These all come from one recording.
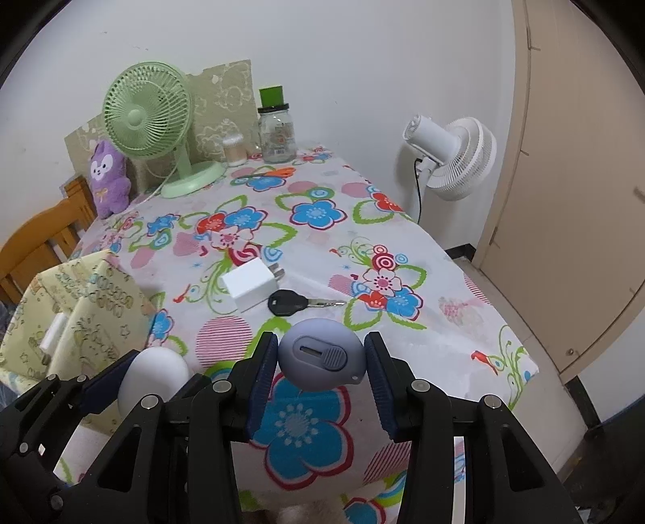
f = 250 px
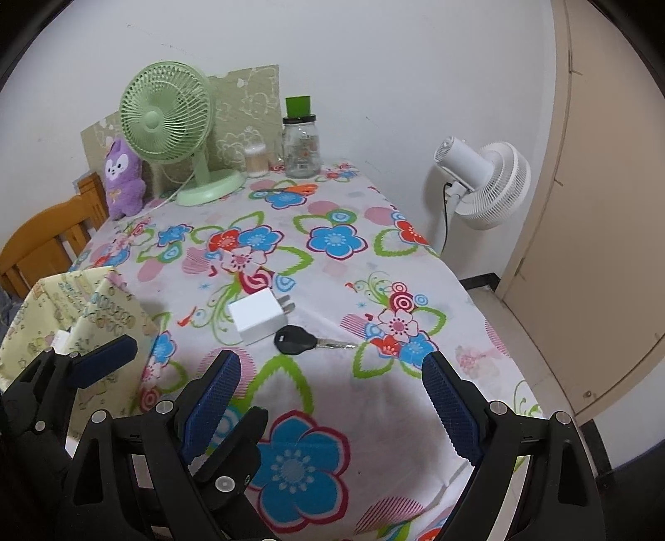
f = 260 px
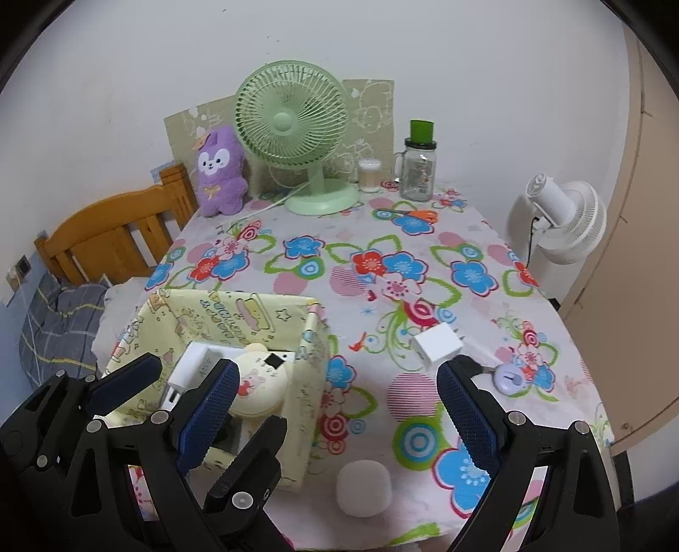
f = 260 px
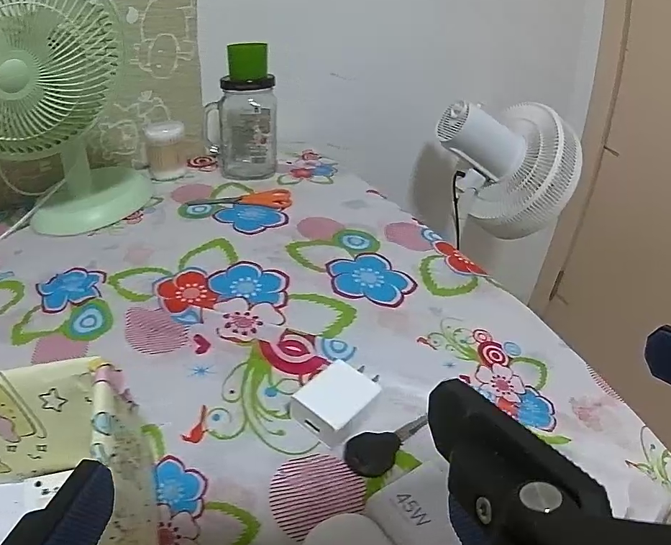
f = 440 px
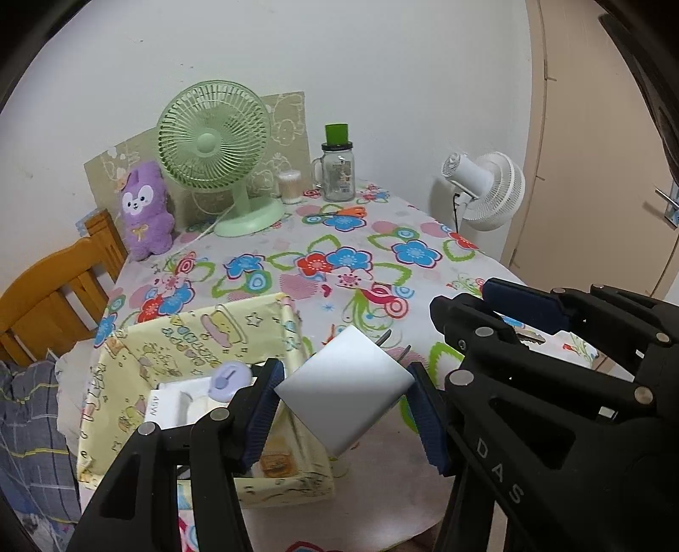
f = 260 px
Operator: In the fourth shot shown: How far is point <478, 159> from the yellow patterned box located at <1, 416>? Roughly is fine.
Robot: 0.79 metres
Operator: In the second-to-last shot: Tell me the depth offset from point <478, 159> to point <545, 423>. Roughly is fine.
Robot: -0.48 metres
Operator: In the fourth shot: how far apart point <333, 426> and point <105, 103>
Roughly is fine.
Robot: 0.38 metres
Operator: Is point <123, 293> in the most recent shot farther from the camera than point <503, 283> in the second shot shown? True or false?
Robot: false
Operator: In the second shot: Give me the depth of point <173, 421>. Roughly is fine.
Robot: 0.06 metres
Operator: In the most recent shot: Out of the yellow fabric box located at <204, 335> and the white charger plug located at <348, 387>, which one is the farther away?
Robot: the yellow fabric box
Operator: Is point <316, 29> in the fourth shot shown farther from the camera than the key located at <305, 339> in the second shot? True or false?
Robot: true
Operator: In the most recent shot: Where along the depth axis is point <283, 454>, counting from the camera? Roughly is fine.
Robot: 0.17 metres
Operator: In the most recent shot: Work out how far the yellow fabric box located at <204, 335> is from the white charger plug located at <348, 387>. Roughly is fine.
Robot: 0.17 metres
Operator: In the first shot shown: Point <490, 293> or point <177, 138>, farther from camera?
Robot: point <490, 293>
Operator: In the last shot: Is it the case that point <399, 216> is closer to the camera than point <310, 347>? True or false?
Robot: false
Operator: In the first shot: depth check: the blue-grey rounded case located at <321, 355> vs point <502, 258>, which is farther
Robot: point <502, 258>
